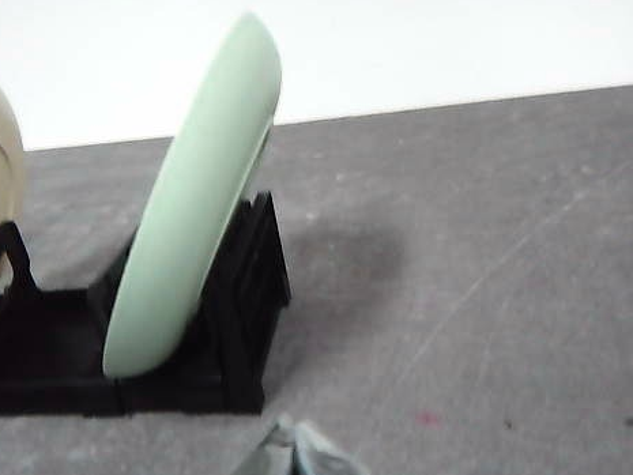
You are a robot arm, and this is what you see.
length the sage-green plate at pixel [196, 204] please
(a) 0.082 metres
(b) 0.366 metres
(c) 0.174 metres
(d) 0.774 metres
c
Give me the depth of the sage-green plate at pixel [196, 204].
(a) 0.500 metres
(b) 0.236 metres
b
